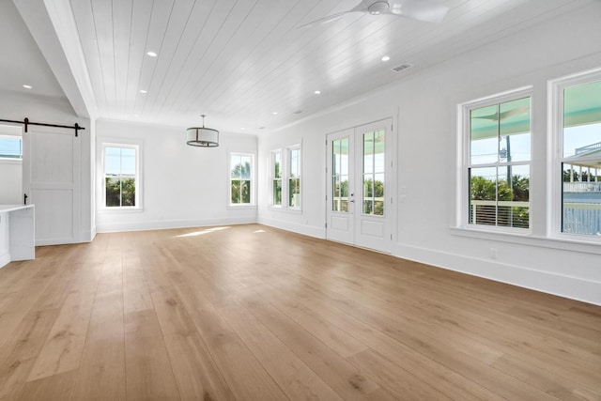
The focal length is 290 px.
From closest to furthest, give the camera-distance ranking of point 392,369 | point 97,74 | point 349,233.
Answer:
point 392,369 → point 97,74 → point 349,233

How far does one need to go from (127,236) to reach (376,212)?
18.6ft

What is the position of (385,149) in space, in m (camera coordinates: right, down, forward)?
(1.47, -0.88, 4.99)

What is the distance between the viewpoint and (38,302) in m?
2.77

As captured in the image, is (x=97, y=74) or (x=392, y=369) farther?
(x=97, y=74)

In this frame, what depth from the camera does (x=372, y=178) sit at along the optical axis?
530 centimetres

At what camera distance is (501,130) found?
141 inches

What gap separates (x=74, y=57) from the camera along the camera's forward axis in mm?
3562

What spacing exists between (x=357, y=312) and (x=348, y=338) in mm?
488

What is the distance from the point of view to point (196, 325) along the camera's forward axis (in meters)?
2.30

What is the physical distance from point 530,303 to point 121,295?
405 centimetres

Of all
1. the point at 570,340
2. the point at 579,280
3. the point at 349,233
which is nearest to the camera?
the point at 570,340

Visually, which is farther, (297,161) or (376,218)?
(297,161)

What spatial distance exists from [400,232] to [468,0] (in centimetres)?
311

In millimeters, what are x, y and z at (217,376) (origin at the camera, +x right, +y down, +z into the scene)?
(-478, 1011, 1660)

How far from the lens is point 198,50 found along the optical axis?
144 inches

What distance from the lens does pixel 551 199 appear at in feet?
10.1

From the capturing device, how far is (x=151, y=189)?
779 centimetres

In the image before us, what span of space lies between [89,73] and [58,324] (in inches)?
152

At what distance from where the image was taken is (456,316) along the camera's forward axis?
2.50 metres

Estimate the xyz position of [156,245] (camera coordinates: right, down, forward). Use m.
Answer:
(-2.81, 0.88, 5.61)

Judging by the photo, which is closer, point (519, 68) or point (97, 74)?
point (519, 68)

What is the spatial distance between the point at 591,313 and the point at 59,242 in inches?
314
